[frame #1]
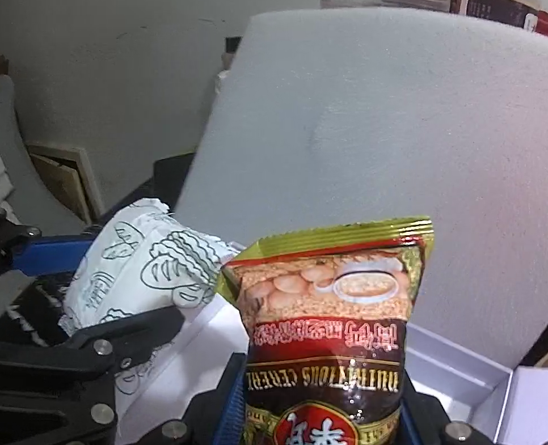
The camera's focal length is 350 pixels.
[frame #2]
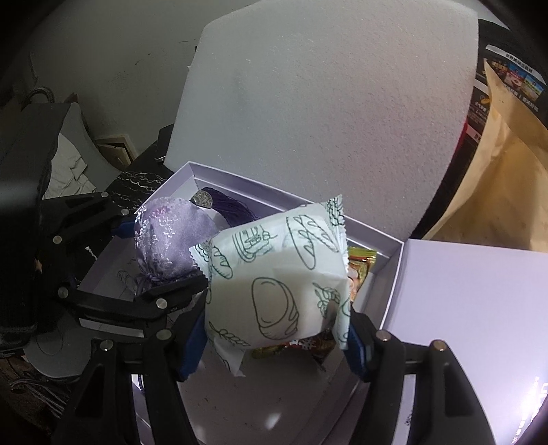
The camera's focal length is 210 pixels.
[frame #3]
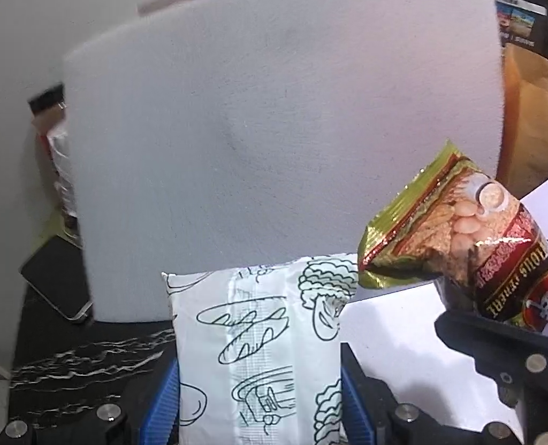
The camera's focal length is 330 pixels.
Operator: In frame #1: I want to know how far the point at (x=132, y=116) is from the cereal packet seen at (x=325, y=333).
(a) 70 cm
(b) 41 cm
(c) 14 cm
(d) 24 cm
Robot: a
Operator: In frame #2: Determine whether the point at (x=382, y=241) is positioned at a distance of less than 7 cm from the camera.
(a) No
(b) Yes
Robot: a
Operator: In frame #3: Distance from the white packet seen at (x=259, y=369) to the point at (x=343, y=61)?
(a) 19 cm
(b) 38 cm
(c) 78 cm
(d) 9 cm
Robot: a
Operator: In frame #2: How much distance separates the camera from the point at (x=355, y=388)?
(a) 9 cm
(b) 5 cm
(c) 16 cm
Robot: a
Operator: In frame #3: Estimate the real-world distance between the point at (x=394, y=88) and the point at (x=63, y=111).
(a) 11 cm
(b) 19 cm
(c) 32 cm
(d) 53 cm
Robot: c
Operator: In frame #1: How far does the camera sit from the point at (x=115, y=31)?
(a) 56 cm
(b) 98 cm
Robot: a
